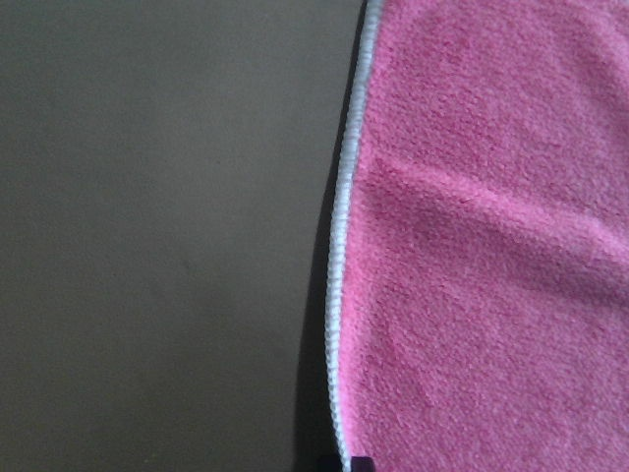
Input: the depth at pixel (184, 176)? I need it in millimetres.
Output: 161 millimetres
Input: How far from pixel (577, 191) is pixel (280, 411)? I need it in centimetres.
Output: 14.0 centimetres
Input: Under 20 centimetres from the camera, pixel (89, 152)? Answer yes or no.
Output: yes
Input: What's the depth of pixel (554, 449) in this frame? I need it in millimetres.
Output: 166 millimetres
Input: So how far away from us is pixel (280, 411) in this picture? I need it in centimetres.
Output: 15.7 centimetres
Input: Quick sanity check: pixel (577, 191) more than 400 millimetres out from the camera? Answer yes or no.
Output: no
